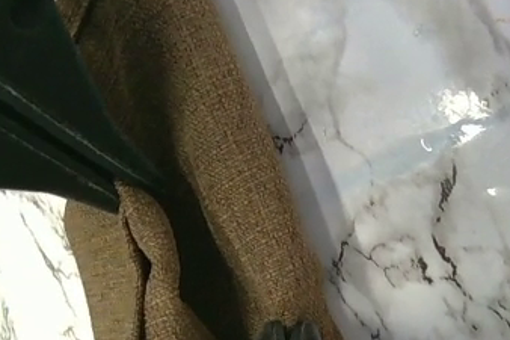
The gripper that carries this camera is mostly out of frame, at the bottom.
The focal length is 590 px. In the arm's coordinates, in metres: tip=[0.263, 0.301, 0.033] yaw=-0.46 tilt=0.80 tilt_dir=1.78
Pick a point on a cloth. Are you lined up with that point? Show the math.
Cloth: at (186, 271)
Where the gripper would land if lowered vertically: (327, 315)
Offset right in the image ≈ -0.032 m
Offset up in the image ≈ 0.013 m
Image right, in the arm's axes = (cos(yaw), sin(yaw)) = (cos(-0.46), sin(-0.46)) = (0.896, -0.444)
Image up, in the arm's axes = (-sin(yaw), cos(yaw)) = (0.444, 0.896)
Move = offset right · image right + offset up · image up = -0.032 · (0.896, -0.444) + 0.013 · (0.444, 0.896) = (-0.023, 0.026) m
Target = tip + move = (0.263, 0.301) + (-0.023, 0.026) = (0.240, 0.327) m
Distance to move = √((-0.023)² + 0.026²) = 0.035 m
Lined up (within 0.02 m)? 0.035 ≥ 0.02, so no
